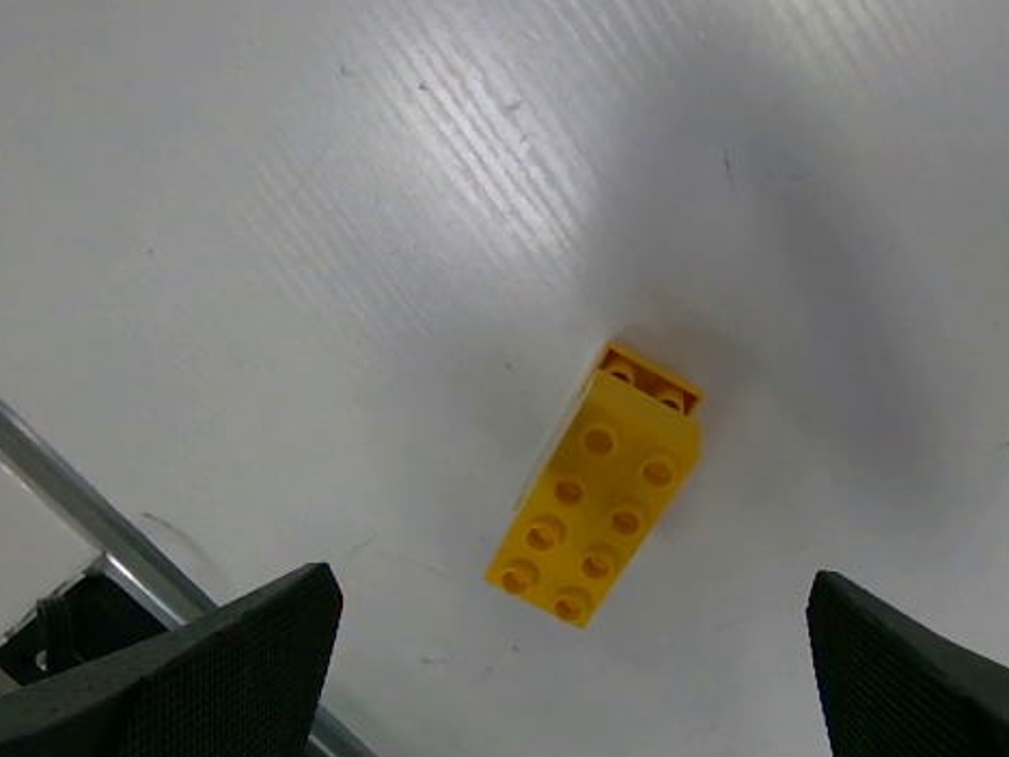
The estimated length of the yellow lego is 7.5cm.
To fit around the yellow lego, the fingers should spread 3.2cm.
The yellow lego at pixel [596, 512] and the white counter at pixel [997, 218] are 13.3cm apart.
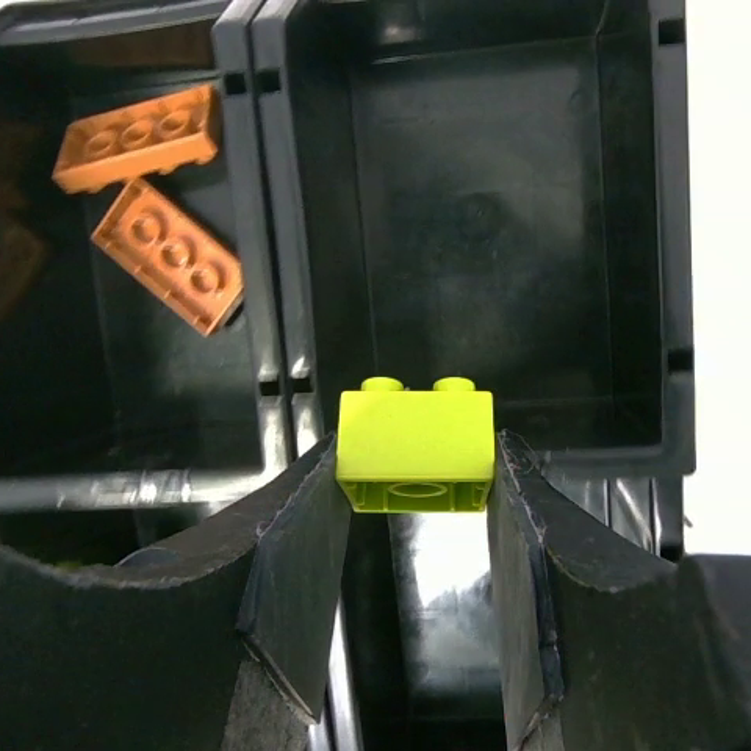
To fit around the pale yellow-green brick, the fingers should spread 3.1cm.
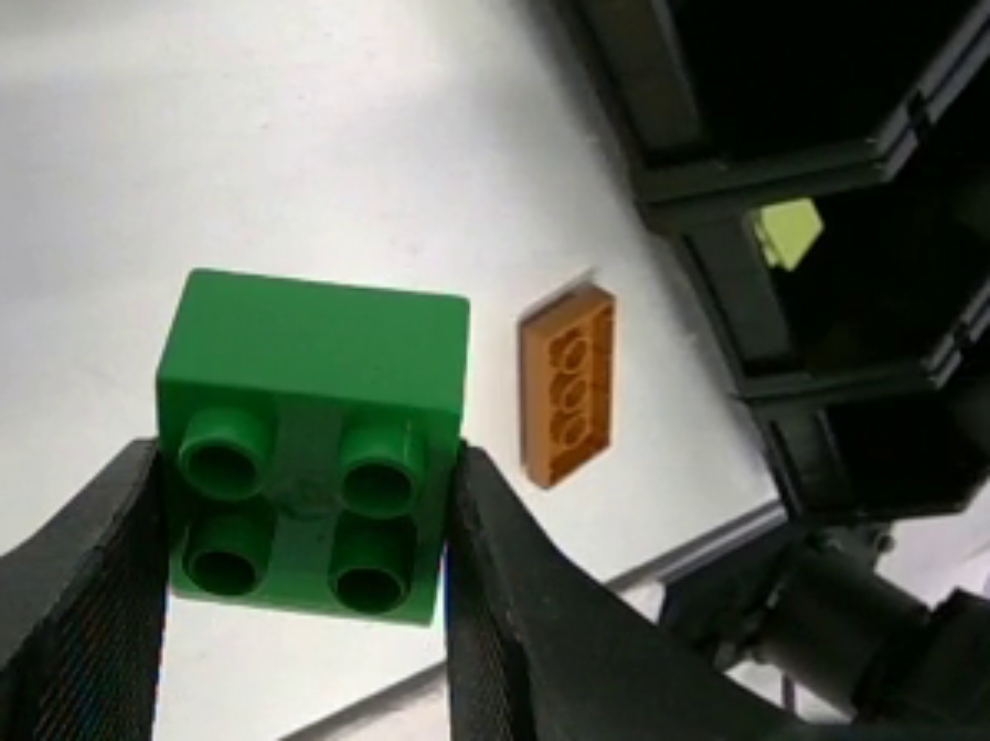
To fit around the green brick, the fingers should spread 3.1cm.
